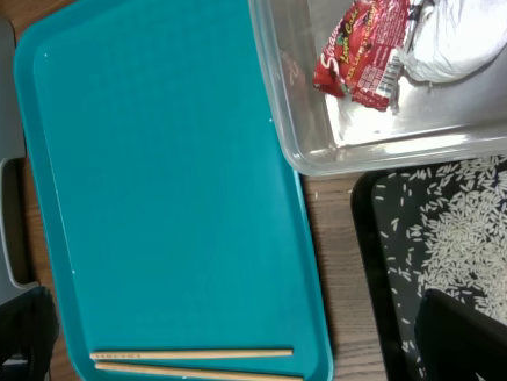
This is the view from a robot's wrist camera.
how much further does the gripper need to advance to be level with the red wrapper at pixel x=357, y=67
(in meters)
Roughly 0.206 m ahead of the tips.
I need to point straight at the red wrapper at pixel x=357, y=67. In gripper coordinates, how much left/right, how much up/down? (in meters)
Shift 0.088 m to the right and 0.026 m up.
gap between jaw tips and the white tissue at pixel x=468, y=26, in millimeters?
It measures 226 mm.
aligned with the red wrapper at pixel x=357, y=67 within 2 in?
No
